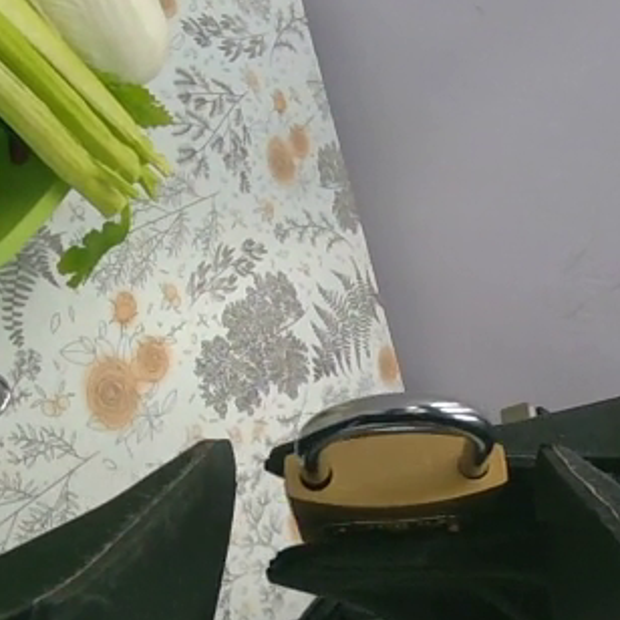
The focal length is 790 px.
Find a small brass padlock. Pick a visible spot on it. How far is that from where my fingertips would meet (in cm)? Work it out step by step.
Where the fingertips would meet: pixel (383, 461), depth ≈ 14.9 cm
Small brass padlock: pixel (395, 463), depth ≈ 14.1 cm
Forward = object depth − fingertip depth = 14.1 − 14.9 = -0.8 cm
Right of the fingertips ≈ 0.2 cm
Down from the fingertips ≈ 0.0 cm
Total distance = √(forward² + right² + down²) = √((-0.8)² + 0.2² + 0.0²) = 0.8 cm
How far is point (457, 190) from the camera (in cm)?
77.8
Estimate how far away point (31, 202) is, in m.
0.355
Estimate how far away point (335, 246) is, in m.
0.741
